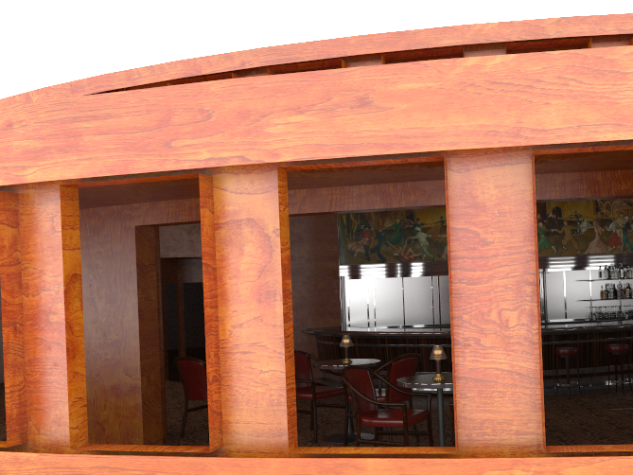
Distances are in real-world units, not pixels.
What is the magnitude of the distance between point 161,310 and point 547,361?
22.7ft

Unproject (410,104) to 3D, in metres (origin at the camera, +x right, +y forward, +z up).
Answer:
(0.45, 4.03, 0.64)

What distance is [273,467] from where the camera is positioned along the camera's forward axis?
13.6 feet

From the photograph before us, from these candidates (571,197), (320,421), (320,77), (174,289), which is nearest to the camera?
(320,77)

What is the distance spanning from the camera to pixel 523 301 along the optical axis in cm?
408

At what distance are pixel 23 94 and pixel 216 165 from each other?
5.13 m

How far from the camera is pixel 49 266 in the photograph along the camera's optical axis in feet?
16.0

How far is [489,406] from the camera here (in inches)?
161

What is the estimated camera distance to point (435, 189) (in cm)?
667

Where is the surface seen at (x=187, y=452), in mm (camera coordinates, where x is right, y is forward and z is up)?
(-692, 4517, -1160)

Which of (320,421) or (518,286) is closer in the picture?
(518,286)

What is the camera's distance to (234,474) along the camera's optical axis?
4190 mm

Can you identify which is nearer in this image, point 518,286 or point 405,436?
point 518,286

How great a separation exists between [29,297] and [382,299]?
1170 cm

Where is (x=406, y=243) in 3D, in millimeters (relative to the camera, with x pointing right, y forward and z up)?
(1726, 16032, -118)

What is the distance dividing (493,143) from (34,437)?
10.1ft

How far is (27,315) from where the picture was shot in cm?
492

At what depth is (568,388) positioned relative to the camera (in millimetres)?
12224

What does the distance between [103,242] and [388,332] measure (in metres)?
6.69

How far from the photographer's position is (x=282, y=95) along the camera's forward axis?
4205mm

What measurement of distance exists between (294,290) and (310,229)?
3.88 feet

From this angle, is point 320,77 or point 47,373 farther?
point 47,373

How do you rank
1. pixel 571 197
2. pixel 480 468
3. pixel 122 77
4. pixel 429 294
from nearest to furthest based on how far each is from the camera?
pixel 480 468, pixel 571 197, pixel 122 77, pixel 429 294
